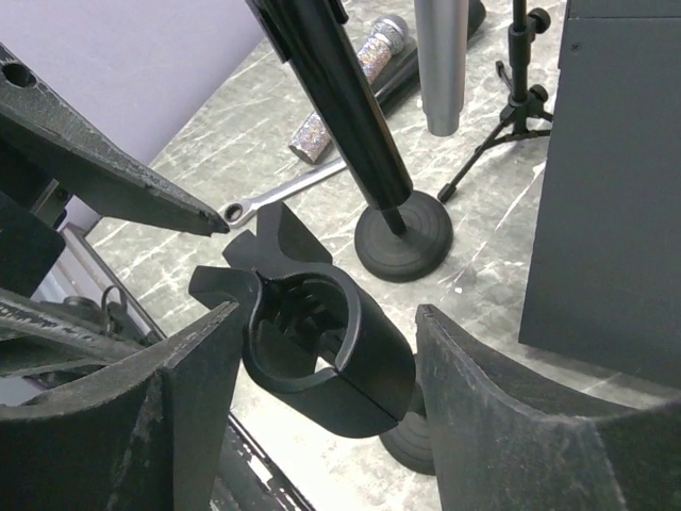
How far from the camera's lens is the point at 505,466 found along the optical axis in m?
0.061

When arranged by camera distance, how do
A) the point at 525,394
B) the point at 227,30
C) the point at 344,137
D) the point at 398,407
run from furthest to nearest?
the point at 227,30 > the point at 344,137 > the point at 398,407 > the point at 525,394

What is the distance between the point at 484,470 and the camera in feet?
0.229

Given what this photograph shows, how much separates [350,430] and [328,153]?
0.494 meters

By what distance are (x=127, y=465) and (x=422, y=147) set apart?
0.535m

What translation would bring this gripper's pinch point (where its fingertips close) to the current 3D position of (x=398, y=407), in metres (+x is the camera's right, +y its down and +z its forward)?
(0.023, 0.031, 0.001)

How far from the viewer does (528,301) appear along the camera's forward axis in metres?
0.368

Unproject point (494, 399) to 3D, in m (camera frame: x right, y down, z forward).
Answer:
(0.024, 0.022, 0.071)

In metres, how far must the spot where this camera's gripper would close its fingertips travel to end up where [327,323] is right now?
0.026

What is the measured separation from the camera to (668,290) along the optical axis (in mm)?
300

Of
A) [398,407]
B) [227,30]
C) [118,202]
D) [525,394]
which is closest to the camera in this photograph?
[525,394]

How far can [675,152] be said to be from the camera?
0.243 meters

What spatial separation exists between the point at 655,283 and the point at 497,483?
0.988 feet

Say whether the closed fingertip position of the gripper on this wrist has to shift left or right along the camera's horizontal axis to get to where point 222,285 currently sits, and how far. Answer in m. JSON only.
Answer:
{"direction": "left", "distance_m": 0.040}

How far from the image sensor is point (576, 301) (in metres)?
0.344

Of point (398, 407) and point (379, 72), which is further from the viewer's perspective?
point (379, 72)

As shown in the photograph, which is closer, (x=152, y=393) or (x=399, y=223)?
(x=152, y=393)

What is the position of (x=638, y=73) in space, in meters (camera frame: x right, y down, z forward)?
(0.150, -0.091, 0.227)

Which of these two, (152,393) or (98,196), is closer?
(152,393)

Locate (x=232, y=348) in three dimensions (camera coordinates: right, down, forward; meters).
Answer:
(-0.031, 0.027, 0.133)

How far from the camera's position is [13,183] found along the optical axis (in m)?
0.170

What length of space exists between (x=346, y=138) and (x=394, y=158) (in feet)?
0.118

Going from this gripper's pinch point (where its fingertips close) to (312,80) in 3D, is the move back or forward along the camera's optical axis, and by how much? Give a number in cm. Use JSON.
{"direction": "forward", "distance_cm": 10.3}

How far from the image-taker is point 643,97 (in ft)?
0.764

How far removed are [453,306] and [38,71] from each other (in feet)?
1.964

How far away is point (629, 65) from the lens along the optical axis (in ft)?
0.746

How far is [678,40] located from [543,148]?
0.996ft
